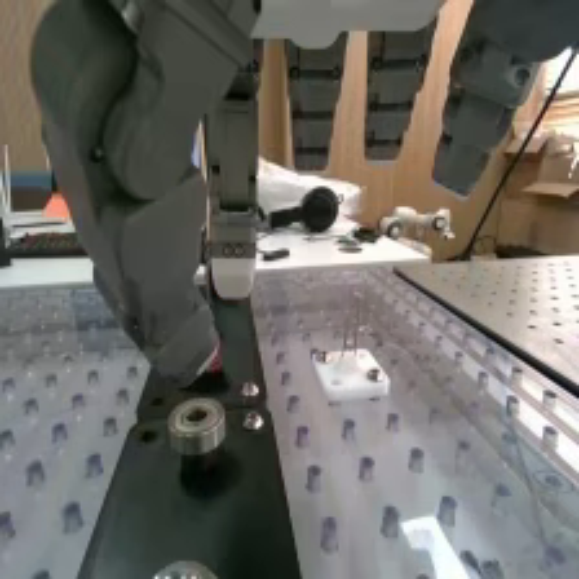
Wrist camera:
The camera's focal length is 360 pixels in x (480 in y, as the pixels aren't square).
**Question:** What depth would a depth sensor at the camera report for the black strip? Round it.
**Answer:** Along the camera's viewing axis, the black strip is 13 centimetres out.

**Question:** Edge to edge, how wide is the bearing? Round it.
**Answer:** The real-world width of the bearing is close to 2 centimetres.

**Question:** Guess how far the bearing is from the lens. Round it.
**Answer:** Relative to the camera, the bearing sits at a depth of 14 centimetres.

